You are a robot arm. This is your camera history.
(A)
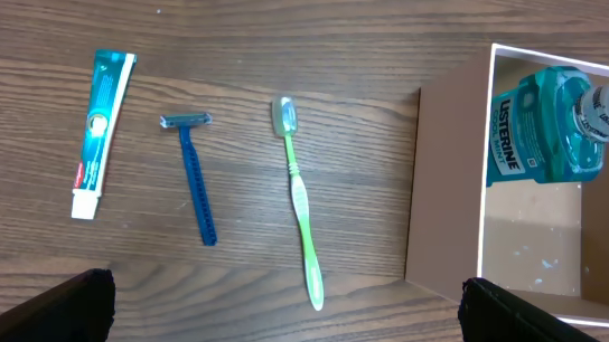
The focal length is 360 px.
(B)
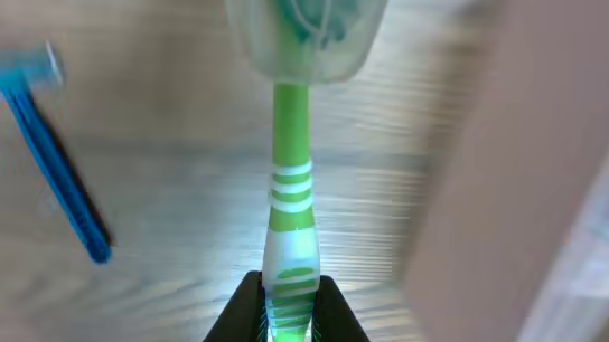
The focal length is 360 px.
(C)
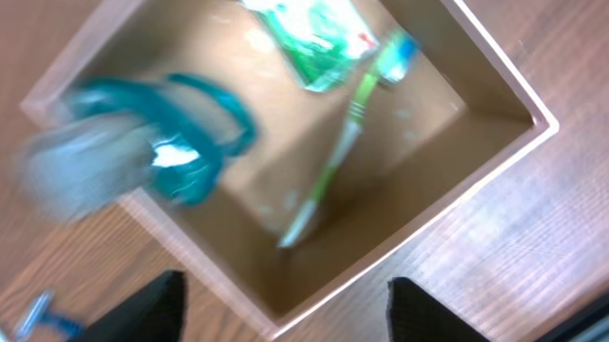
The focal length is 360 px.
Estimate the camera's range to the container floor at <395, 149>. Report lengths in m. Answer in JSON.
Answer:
{"estimate_m": 0.284}
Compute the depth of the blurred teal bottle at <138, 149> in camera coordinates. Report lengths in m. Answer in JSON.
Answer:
{"estimate_m": 0.142}
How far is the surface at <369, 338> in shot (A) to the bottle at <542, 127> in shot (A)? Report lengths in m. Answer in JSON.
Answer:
{"estimate_m": 0.219}
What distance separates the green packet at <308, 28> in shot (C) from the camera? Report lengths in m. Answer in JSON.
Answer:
{"estimate_m": 0.233}
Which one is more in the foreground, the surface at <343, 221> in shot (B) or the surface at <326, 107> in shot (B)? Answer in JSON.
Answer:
{"estimate": "surface at <326, 107> in shot (B)"}
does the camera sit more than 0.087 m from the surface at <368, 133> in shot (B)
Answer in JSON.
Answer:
{"estimate": true}
